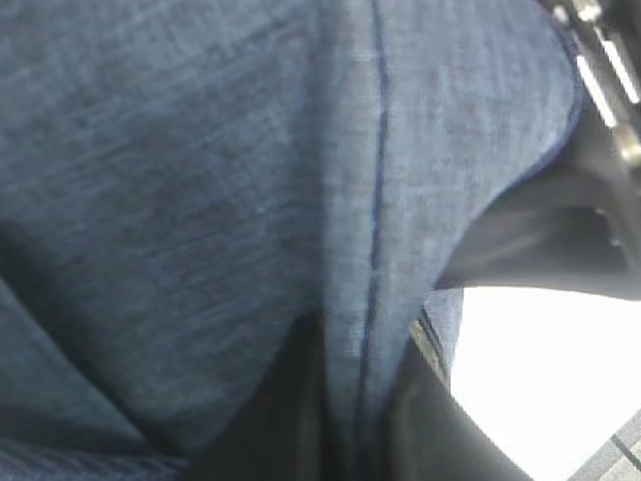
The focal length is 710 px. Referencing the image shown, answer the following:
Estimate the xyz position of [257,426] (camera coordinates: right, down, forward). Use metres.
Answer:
(-0.007, 0.022, 0.086)

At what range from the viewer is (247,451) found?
8.1 cm

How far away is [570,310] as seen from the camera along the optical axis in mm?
422

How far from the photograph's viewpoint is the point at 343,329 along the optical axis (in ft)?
0.313

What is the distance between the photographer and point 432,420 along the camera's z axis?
0.087m

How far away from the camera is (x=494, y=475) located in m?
0.075

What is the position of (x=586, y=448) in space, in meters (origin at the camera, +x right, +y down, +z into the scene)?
(0.158, 0.123, 0.435)

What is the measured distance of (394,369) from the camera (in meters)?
0.098

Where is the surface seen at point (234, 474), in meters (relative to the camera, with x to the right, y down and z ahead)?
(-0.009, 0.024, 0.077)

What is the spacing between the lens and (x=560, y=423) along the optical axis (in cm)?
42.5

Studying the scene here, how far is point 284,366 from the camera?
0.330ft

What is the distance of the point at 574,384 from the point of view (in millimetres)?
428
